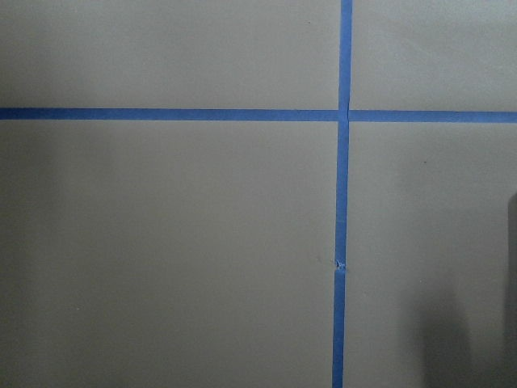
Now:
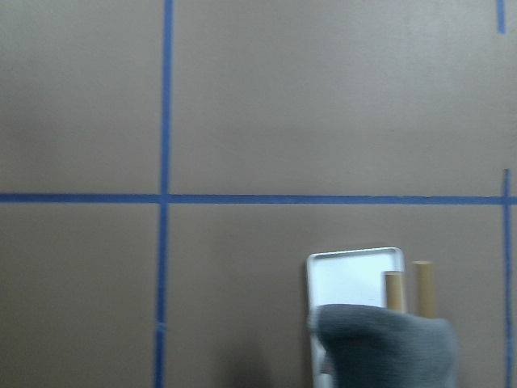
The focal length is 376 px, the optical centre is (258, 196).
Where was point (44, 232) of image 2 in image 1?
[204, 157]
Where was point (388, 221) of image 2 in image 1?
out of view
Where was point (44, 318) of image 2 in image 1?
[208, 255]
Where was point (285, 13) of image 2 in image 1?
out of view
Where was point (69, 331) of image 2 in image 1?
[237, 270]
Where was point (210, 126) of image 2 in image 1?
[401, 21]
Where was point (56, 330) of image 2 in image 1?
[223, 269]
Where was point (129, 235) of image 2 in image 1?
[303, 161]
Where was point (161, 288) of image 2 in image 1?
[341, 224]
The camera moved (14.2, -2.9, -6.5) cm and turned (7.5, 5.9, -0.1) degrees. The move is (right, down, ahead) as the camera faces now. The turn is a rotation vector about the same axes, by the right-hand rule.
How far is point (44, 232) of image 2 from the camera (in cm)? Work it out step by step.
In image 1: (204, 157)
Lens distortion: small
With the camera's turn undone = (204, 157) rotated by (-7.5, -5.9, 0.1) degrees = (164, 206)
Disparity in x = 164 - 44 = 120 px
Pixels from centre = 164 - 258 = -94 px
Depth = (focal length × move right - pixels from centre × move ahead) / disparity = (376 × 14.2 - (-94) × (-6.5)) / 120 = (5339.2 - 611) / 120 = 4728.2 / 120 = 39.4 cm
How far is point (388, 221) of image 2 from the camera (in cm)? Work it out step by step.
In image 1: out of view, so can't triangulate
Estimated depth ≈ 43.4 cm
